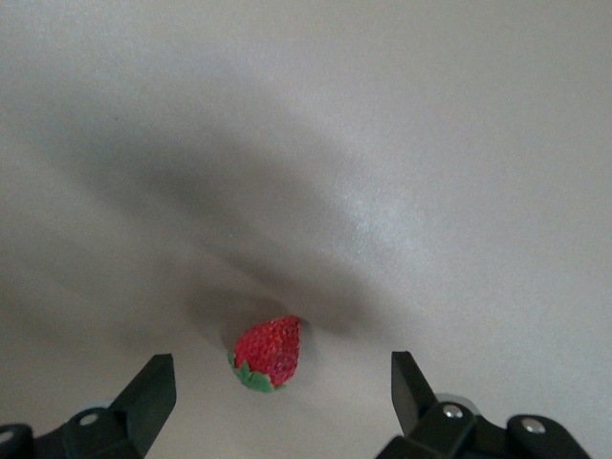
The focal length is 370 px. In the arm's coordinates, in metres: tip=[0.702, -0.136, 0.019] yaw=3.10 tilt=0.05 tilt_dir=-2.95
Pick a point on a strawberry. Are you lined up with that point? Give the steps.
Strawberry: pixel (262, 359)
Spot straight below the gripper: (284, 365)
Offset right in the image ~ -0.009 m
Offset up in the image ~ 0.006 m
Image right, in the arm's axes = (cos(yaw), sin(yaw)) = (cos(3.10), sin(3.10)) = (-0.999, 0.042)
Image up, in the arm's axes = (-sin(yaw), cos(yaw)) = (-0.042, -0.999)
Move = offset right * image right + offset up * image up = -0.009 * (-0.999, 0.042) + 0.006 * (-0.042, -0.999) = (0.009, -0.006) m
New position = tip + move = (0.702, -0.136) + (0.009, -0.006) = (0.711, -0.142) m
Distance to move = sqrt(0.009**2 + (-0.006)**2) = 0.011 m
Lined up (within 0.02 m)? 0.011 < 0.02, so yes
